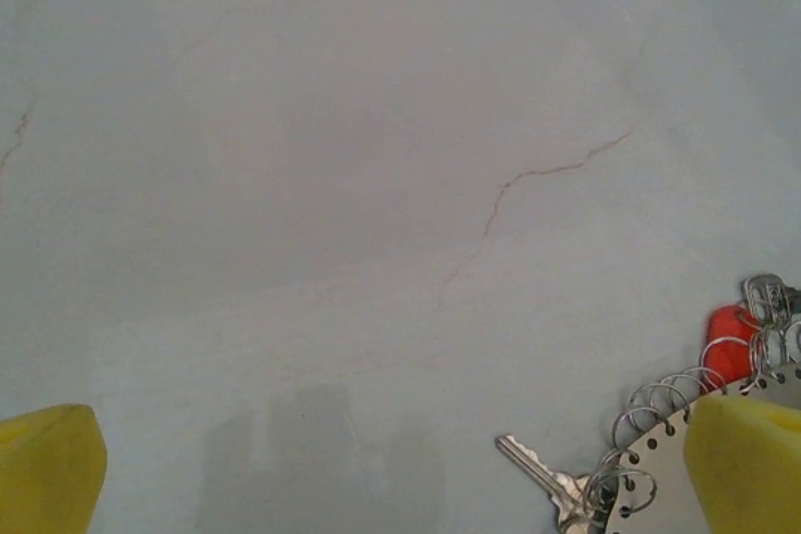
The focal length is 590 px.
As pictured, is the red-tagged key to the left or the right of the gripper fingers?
Right.
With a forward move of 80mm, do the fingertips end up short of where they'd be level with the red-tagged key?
Yes.
